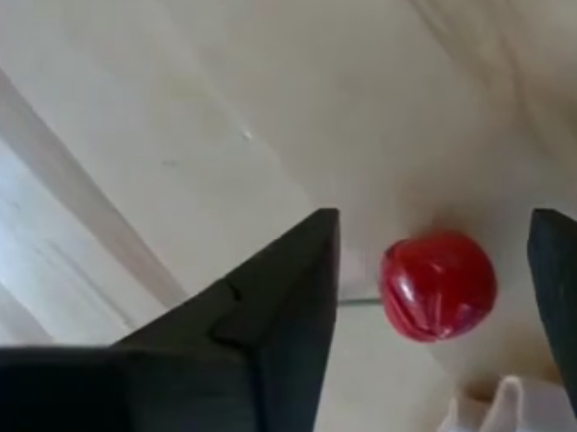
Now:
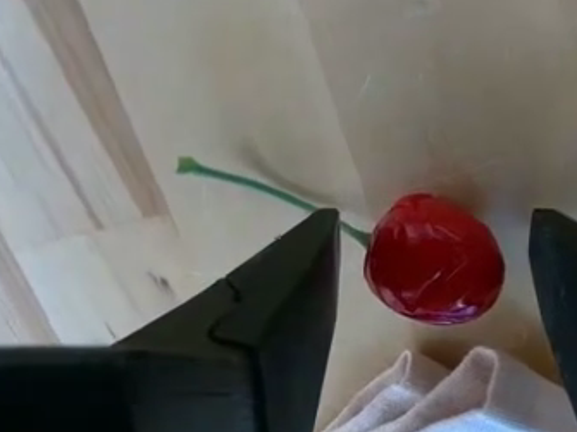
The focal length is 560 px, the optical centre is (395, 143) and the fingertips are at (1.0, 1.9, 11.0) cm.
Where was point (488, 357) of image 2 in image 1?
[513, 384]
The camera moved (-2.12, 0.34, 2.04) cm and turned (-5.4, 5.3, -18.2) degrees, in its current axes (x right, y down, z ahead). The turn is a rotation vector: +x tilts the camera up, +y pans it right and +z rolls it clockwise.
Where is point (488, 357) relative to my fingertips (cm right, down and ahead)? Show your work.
Match in image 1: (513, 384)
Lens distortion: small
Corrected for the turn = (513, 384) rotated by (5.4, -5.3, 18.2) degrees = (388, 338)
Shift in x = 388 - 488 = -100 px
Pixels from centre = 388 - 395 = -7 px
Depth = (focal length · move right - pixels from centre · move ahead) / shift = (560 · (-2.12) - (-7) · 2.04) / (-100) = (-1187.2 - (-14.28)) / (-100) = -1172.92 / (-100) = 11.7 cm
Right of the camera = (x - centre x) · depth / focal length = (488 - 395) · 11.7 / 560 = 1.9 cm
Down from the camera = (y - centre y) · depth / focal length = (357 - 143) · 11.7 / 560 = 4.5 cm
From the fingertips = (right, down, depth) - fingertips = (1.9, 4.5, 11.7) - (1.0, 1.9, 11.0) = (0.9, 2.6, 0.7) cm
If I closed now, would that point be between the fingertips? no
